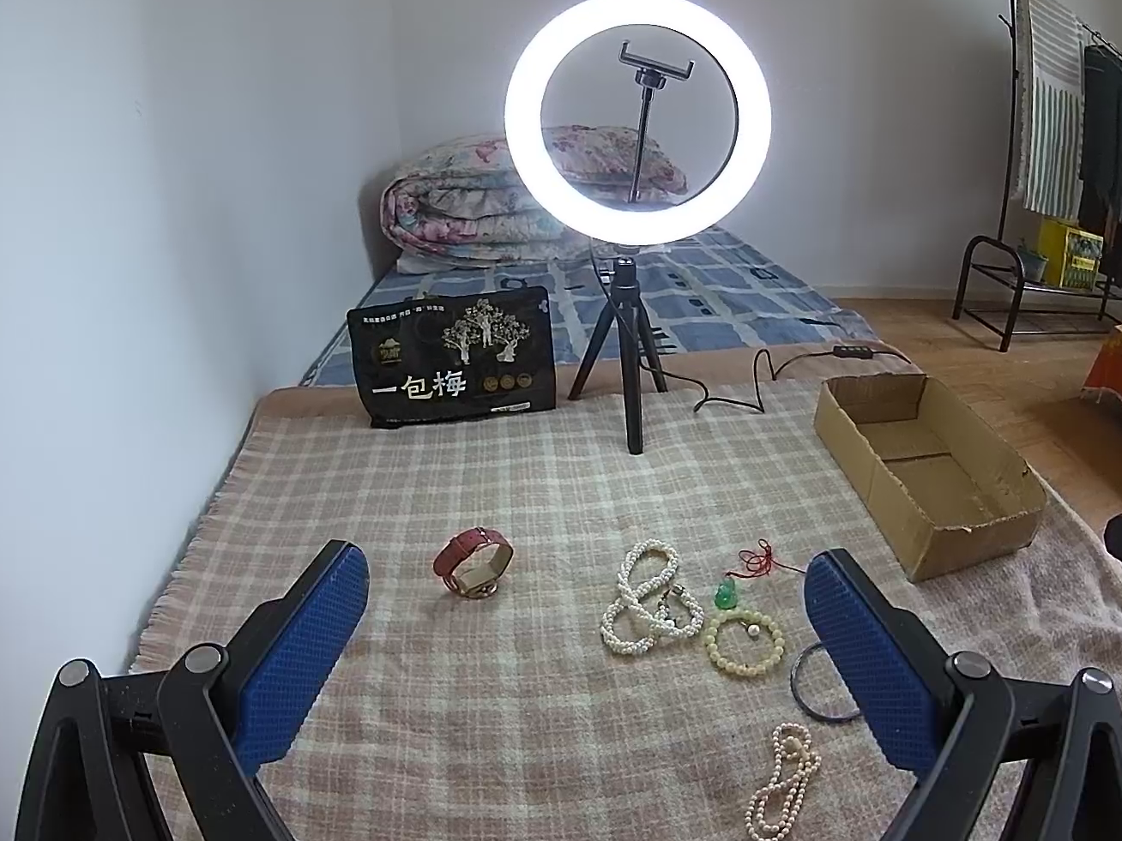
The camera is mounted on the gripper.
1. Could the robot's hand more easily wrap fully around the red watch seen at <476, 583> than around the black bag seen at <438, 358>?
Yes
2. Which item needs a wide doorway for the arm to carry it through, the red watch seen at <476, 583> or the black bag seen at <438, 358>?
The black bag
